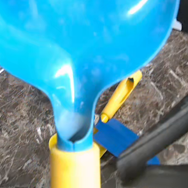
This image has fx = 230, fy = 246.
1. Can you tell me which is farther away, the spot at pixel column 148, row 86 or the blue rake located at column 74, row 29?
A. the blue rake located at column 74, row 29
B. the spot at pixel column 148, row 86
B.
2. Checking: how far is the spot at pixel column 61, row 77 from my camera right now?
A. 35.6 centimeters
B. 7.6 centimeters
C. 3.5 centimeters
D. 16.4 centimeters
B.
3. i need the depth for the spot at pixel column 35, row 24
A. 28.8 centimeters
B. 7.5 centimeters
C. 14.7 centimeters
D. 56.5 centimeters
B.
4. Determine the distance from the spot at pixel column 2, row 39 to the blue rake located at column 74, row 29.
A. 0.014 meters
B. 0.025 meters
B.
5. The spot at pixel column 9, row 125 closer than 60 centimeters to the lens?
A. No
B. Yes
B.
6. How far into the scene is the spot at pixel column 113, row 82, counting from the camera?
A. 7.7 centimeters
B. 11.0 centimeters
A.
